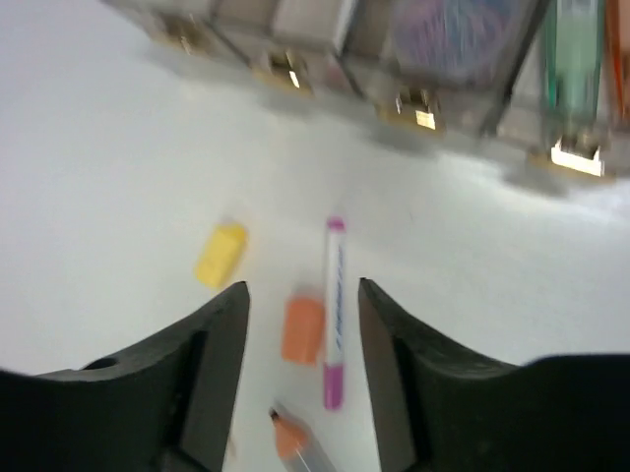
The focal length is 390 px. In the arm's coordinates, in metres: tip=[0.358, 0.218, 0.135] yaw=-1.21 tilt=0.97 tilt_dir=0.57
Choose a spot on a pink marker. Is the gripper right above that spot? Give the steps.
Pink marker: pixel (336, 246)
Going straight down, the gripper lands at: (358, 278)
Gap right in the picture ≈ -0.015 m
Gap up in the picture ≈ 0.021 m
Picture right, in the arm's axes = (cos(yaw), sin(yaw)) = (cos(-1.21), sin(-1.21)) = (0.353, -0.936)
Picture up, in the arm's axes = (-sin(yaw), cos(yaw)) = (0.936, 0.353)
Move = gap right * picture right + gap up * picture up = -0.015 * (0.353, -0.936) + 0.021 * (0.936, 0.353) = (0.014, 0.021) m
Target = tip + move = (0.358, 0.218) + (0.014, 0.021) = (0.372, 0.239) m
Distance to move = sqrt(0.014^2 + 0.021^2) = 0.025 m
Lined up (within 0.02 m)? 0.025 >= 0.02, so no
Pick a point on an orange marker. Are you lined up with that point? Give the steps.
Orange marker: pixel (300, 456)
Going straight down, the gripper lands at: (358, 278)
Gap right in the picture ≈ -0.041 m
Gap up in the picture ≈ -0.117 m
Picture right, in the arm's axes = (cos(yaw), sin(yaw)) = (cos(-1.21), sin(-1.21)) = (0.353, -0.936)
Picture up, in the arm's axes = (-sin(yaw), cos(yaw)) = (0.936, 0.353)
Move = gap right * picture right + gap up * picture up = -0.041 * (0.353, -0.936) + (-0.117) * (0.936, 0.353) = (-0.124, -0.003) m
Target = tip + move = (0.358, 0.218) + (-0.124, -0.003) = (0.234, 0.215) m
Distance to move = sqrt((-0.124)^2 + (-0.003)^2) = 0.124 m
Lined up (within 0.02 m)? 0.124 >= 0.02, so no
